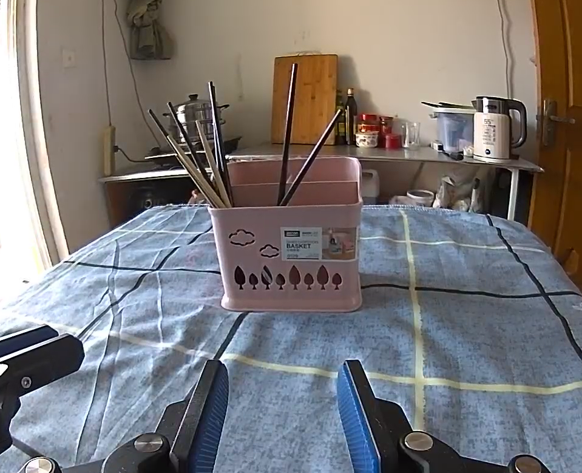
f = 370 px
How long would a straight line from pixel (90, 178) to pixel (237, 264) be? Measure in inches. Format: JSON
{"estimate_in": 57.6}
Would you say pixel (90, 178) is behind pixel (34, 141), depth-wise, from the camera's view? Format: JSON
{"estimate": true}
If you measured straight from pixel (399, 173) to pixel (13, 387) with a ruler, what would you get? Measure in inches. Format: JSON
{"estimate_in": 68.8}
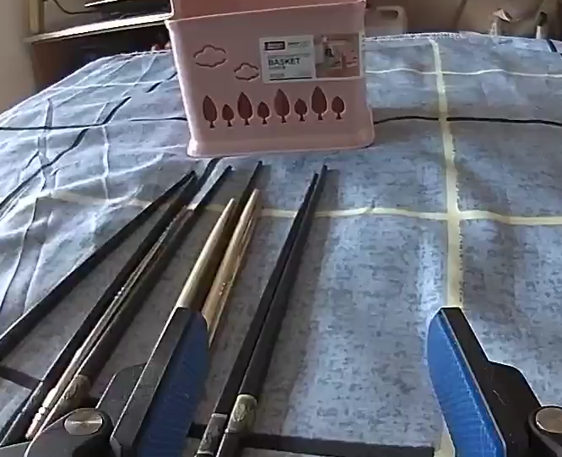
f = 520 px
How long would a straight line from pixel (257, 180) to pixel (489, 70) be? Measure in inches. Format: JSON
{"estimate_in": 12.7}
Would you say pixel (231, 80) is behind pixel (419, 336), depth-wise, from the camera's view? Format: JSON
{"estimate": true}
If you measured straight from pixel (419, 336) to pixel (266, 344) with a ruler, what would you get? Measure in inches. Format: JSON
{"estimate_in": 2.6}
